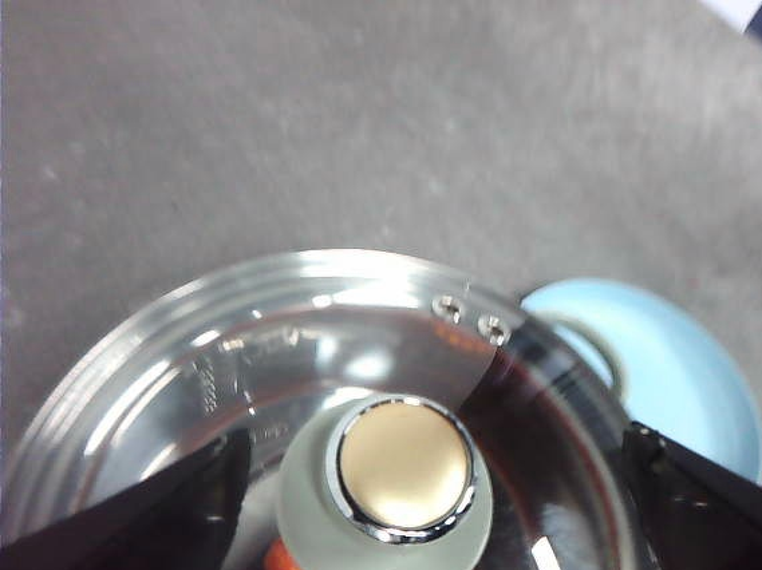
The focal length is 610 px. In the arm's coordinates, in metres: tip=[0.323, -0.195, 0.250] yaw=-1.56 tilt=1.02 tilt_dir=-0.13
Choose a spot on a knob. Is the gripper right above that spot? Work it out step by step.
Knob: at (402, 467)
Going straight down, the gripper lands at: (400, 521)
Gap right in the image ≈ 0.000 m
Gap up in the image ≈ 0.015 m
Image right, in the arm's axes = (cos(yaw), sin(yaw)) = (cos(-1.56), sin(-1.56)) = (0.011, -1.000)
Image up, in the arm's axes = (-sin(yaw), cos(yaw)) = (1.000, 0.011)
Move = gap right × image right + gap up × image up = 0.000 × (0.011, -1.000) + 0.015 × (1.000, 0.011) = (0.015, 0.000) m
Goal = tip + move = (0.323, -0.195) + (0.015, 0.000) = (0.338, -0.195) m
Length of the move = √(0.015² + 0.000²) = 0.015 m
Lined up (within 0.02 m)? 0.015 < 0.02, so yes
